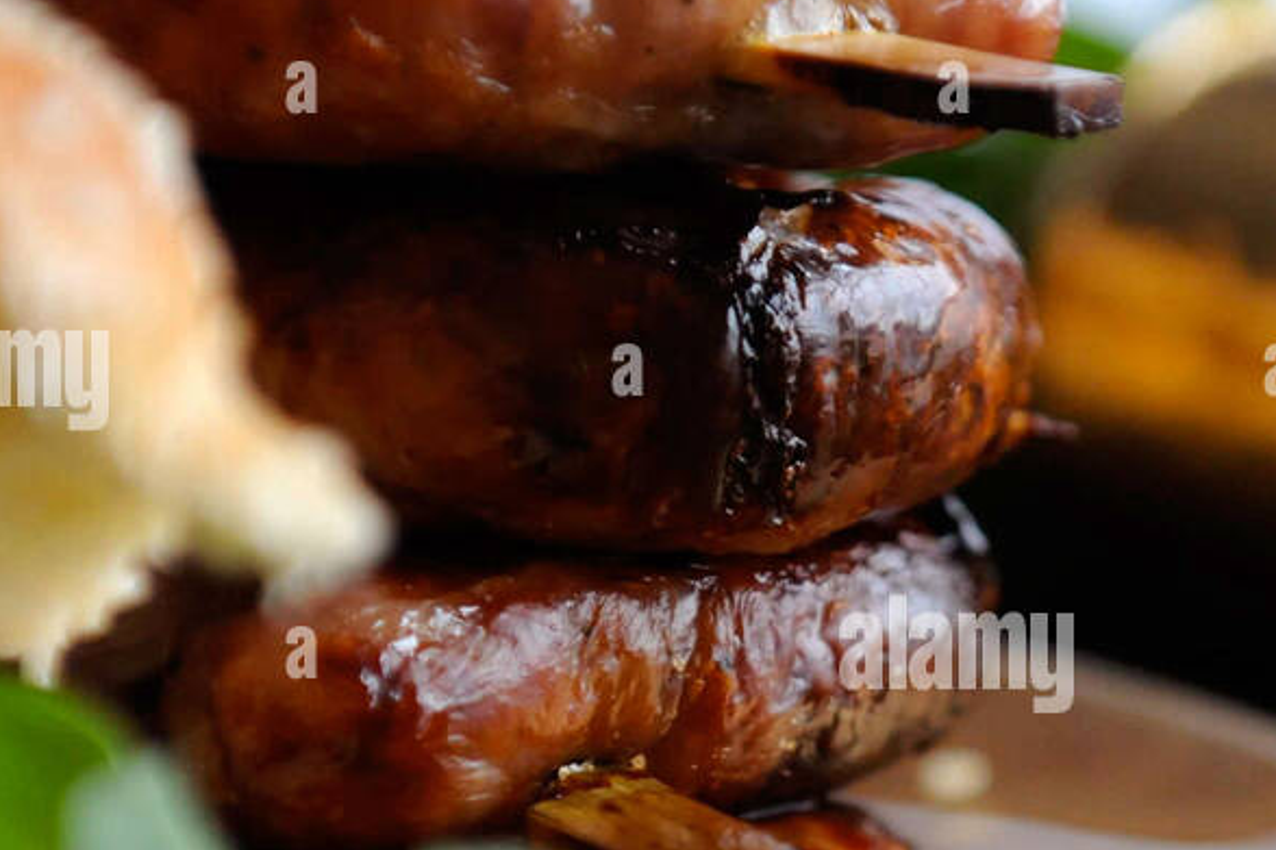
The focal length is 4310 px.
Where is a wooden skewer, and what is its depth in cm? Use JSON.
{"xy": [940, 81], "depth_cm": 27.1}
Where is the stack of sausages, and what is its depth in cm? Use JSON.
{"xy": [568, 311], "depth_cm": 29.1}
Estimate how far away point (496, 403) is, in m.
0.29
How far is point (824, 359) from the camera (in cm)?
29.9
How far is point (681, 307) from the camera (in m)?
0.29
